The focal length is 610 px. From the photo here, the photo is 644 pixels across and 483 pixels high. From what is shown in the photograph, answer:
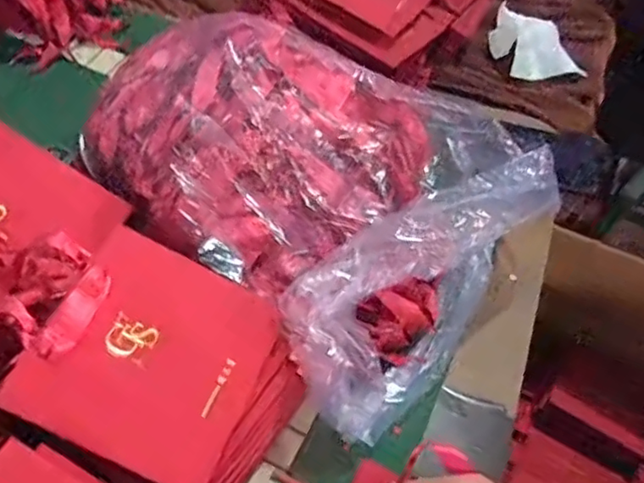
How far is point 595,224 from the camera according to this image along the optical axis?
115.8 cm

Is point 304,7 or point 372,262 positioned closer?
point 372,262

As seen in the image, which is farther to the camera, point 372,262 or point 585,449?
point 585,449

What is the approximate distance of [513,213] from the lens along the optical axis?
473 millimetres

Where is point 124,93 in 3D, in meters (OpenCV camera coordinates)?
(-0.177, -0.132, 0.544)

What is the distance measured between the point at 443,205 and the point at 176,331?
214mm

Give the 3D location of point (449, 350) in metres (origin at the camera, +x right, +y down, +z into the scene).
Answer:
(0.109, 0.093, 0.519)

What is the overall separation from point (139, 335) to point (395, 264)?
18.6 cm

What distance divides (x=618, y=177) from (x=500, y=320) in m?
0.60

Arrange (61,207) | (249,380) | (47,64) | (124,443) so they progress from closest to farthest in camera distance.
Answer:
1. (124,443)
2. (249,380)
3. (61,207)
4. (47,64)

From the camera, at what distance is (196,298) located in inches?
17.02

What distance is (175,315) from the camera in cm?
42.4

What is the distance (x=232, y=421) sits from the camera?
1.350ft

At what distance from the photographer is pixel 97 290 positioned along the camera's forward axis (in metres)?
0.41

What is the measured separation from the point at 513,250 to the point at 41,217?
407mm

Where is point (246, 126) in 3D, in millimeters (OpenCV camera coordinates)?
(-61, -93, 490)

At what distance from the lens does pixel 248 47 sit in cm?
51.4

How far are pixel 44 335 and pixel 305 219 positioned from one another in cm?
21.4

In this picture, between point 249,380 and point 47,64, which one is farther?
point 47,64

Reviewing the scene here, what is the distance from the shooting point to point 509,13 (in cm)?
74.8

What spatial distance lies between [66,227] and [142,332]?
12.0 cm

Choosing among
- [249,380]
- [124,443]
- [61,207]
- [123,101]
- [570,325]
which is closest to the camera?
[124,443]

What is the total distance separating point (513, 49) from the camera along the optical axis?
765mm
